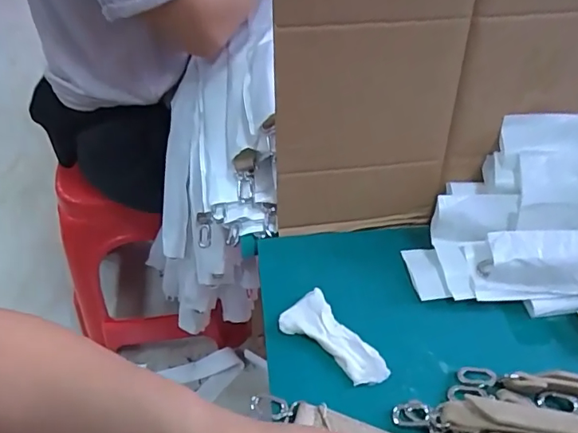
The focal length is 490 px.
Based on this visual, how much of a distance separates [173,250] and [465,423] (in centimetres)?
48.2

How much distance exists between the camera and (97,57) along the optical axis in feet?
2.360

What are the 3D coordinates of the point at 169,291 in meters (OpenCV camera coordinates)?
(-0.258, 0.162, 1.054)

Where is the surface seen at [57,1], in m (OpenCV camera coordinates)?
(-0.330, -0.307, 0.697)

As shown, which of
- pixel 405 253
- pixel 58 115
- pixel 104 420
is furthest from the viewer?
pixel 58 115

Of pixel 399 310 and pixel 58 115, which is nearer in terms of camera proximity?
pixel 399 310

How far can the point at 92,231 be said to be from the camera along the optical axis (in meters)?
0.928

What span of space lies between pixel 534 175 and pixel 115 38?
0.563 meters

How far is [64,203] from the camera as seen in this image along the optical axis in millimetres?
918

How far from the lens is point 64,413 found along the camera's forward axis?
289 mm

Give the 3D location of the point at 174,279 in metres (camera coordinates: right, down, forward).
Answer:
(-0.230, 0.126, 0.981)

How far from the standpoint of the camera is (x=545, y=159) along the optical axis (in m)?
0.437

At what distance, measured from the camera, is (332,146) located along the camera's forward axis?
459mm

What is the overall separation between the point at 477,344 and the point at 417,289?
0.069 m

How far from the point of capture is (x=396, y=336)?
0.423 metres

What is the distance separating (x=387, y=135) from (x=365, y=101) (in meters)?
0.042

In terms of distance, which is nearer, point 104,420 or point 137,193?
point 104,420

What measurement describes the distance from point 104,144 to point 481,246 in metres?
0.610

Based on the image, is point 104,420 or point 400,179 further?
point 400,179

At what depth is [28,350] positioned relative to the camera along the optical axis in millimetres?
307

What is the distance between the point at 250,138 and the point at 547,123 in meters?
0.288

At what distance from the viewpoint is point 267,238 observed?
1.649 ft

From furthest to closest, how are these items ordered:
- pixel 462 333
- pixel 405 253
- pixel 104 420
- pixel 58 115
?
pixel 58 115
pixel 405 253
pixel 462 333
pixel 104 420
